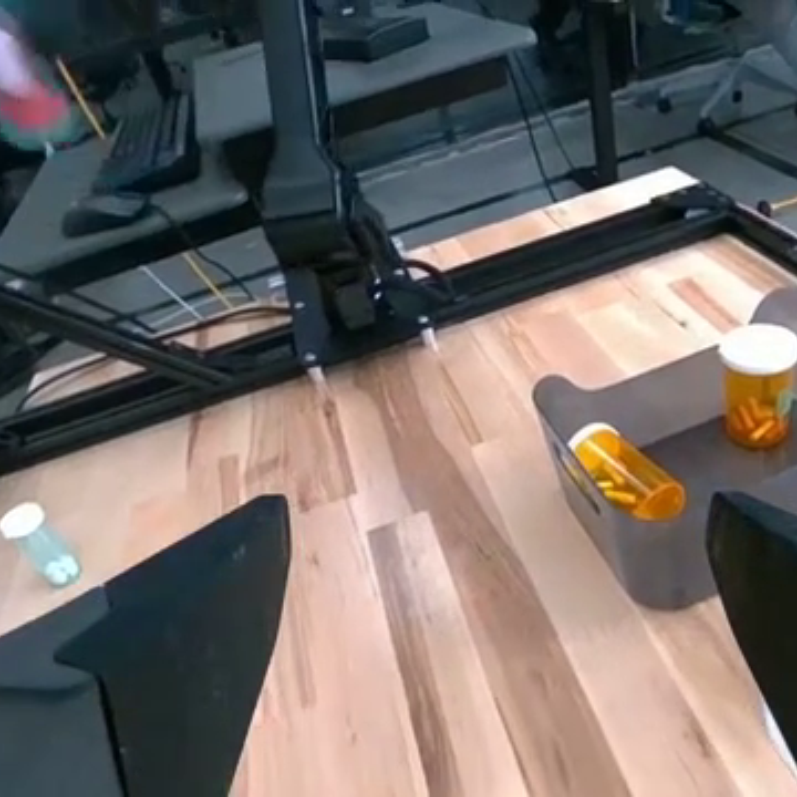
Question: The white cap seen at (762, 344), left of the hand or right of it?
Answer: Right

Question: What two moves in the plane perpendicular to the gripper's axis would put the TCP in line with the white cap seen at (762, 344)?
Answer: Right 18.6 cm / down 6.8 cm

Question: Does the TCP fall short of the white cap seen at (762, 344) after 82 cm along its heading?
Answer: No

